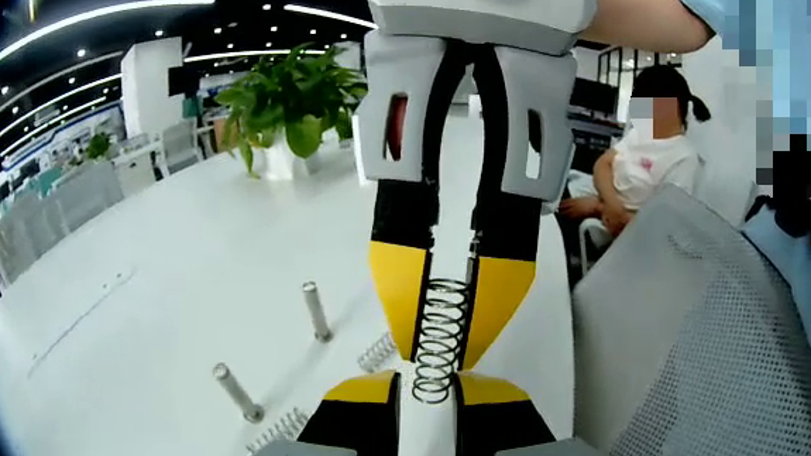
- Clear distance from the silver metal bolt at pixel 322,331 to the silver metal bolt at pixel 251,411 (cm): 8.1
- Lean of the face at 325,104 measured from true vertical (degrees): 17
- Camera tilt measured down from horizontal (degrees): 28
